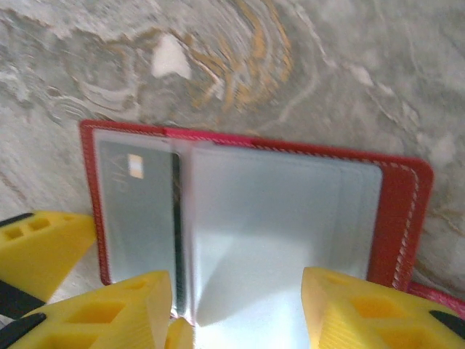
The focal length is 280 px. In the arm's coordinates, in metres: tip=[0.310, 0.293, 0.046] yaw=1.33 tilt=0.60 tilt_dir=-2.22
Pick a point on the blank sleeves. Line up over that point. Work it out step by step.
Blank sleeves: pixel (276, 225)
Spot straight below the gripper: (269, 250)
Error right in the picture ~ 0.003 m
Error up in the picture ~ 0.012 m
Picture right, in the arm's axes = (cos(yaw), sin(yaw)) = (cos(1.33), sin(1.33)) = (0.238, 0.971)
Picture up, in the arm's axes = (-sin(yaw), cos(yaw)) = (-0.971, 0.238)
Move = error right * picture right + error up * picture up = 0.003 * (0.238, 0.971) + 0.012 * (-0.971, 0.238) = (-0.011, 0.006) m
Target = tip + move = (0.310, 0.293) + (-0.011, 0.006) = (0.299, 0.299) m
Length of the move = sqrt((-0.011)**2 + 0.006**2) = 0.013 m
Lined up before the move (within 0.02 m)? 0.013 < 0.02, so yes
